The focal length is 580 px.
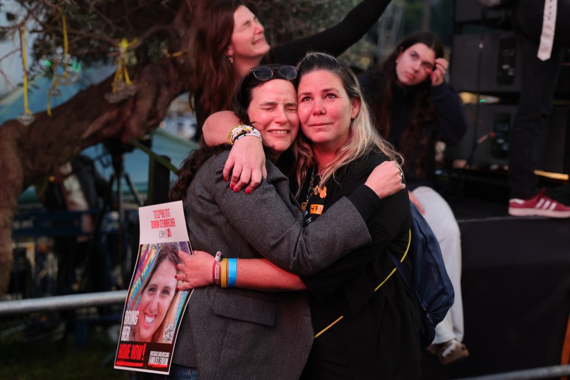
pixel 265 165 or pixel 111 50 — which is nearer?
pixel 265 165

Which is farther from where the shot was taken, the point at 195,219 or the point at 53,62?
the point at 53,62

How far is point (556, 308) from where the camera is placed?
3.35 m

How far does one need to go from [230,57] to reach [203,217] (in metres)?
1.22

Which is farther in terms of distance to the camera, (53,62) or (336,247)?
(53,62)

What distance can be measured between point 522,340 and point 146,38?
292 centimetres

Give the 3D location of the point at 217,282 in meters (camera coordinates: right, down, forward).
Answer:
(-0.22, 0.29, 1.86)

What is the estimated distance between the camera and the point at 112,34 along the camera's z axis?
3.92 meters

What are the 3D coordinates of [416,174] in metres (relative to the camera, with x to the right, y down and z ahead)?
(0.75, -0.09, 3.34)

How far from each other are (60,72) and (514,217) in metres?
3.06

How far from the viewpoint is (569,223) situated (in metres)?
3.49

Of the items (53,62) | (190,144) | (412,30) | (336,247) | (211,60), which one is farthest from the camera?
(412,30)

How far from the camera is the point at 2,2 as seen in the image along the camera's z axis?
3461mm

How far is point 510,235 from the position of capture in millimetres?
3381

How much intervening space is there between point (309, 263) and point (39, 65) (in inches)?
107

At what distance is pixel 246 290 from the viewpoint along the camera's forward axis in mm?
1881

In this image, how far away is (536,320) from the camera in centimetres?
333

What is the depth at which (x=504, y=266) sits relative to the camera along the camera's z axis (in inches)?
128

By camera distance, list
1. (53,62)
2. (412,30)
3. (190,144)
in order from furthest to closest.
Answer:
(412,30) > (190,144) > (53,62)

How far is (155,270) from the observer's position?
2018mm

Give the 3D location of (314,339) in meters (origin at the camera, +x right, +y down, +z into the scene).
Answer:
(0.10, 0.49, 1.92)

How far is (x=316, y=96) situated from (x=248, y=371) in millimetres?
928

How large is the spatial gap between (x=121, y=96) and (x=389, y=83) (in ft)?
5.17
